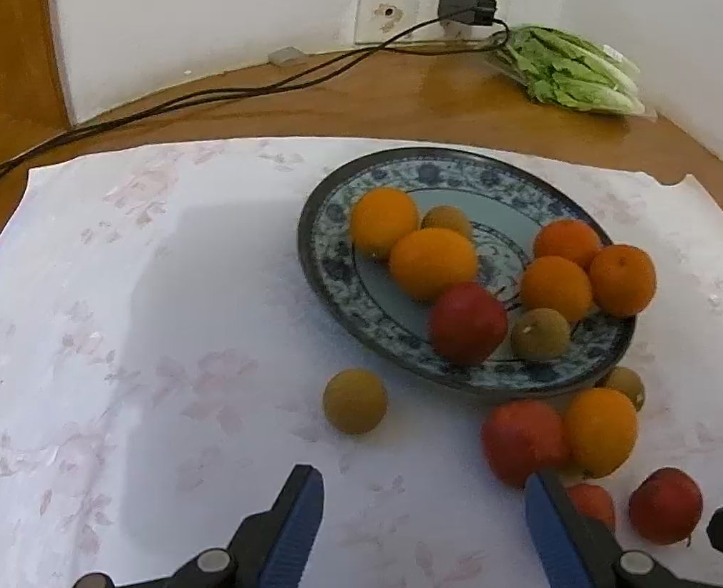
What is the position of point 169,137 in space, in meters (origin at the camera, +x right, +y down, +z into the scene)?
(-0.158, -0.130, 0.319)

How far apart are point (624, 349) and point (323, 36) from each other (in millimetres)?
466

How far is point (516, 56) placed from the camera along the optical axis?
434mm

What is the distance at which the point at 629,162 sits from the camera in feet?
1.235

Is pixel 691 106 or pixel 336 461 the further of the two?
pixel 691 106

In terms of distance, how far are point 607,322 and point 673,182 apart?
30.6 centimetres

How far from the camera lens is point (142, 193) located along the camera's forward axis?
24.8 centimetres

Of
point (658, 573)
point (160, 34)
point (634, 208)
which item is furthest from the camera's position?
point (160, 34)

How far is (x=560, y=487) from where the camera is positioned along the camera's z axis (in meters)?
0.090

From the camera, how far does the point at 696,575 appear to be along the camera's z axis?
11.8cm

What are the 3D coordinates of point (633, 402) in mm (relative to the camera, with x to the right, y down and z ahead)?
(116, 43, 157)

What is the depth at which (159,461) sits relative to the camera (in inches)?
5.62

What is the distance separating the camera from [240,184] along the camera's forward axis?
25.7 centimetres

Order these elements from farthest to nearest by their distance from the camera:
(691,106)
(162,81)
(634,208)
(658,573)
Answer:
(691,106)
(162,81)
(634,208)
(658,573)

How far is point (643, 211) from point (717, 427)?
18.7cm

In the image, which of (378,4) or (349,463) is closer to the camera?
(349,463)

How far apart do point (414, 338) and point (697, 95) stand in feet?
2.175

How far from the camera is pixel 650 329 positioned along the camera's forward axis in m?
0.210

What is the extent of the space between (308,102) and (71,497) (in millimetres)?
347

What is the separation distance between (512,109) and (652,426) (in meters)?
0.349

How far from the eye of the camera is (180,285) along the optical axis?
0.199m

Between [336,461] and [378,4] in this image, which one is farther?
[378,4]

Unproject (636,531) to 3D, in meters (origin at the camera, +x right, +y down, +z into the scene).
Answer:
(0.111, 0.094, 0.133)
